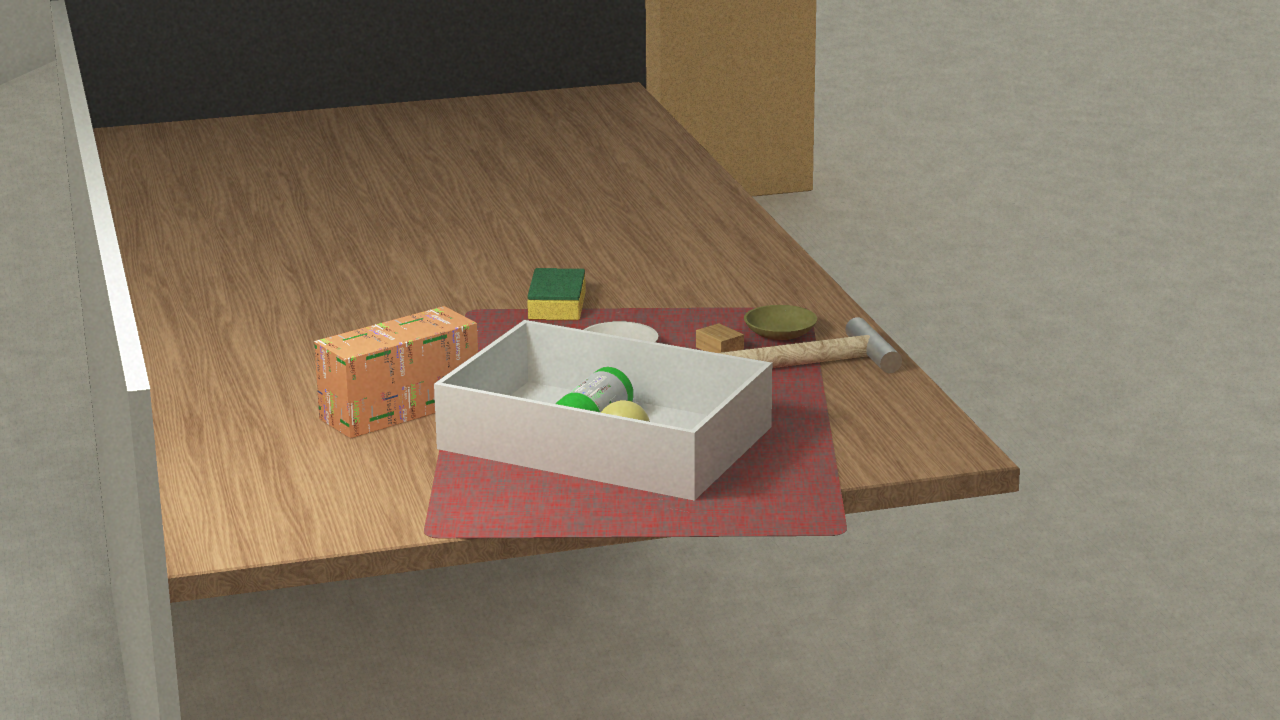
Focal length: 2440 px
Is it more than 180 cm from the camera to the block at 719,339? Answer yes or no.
Yes.
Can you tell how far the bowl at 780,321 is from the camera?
Around 290 cm.
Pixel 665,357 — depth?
Around 265 cm.
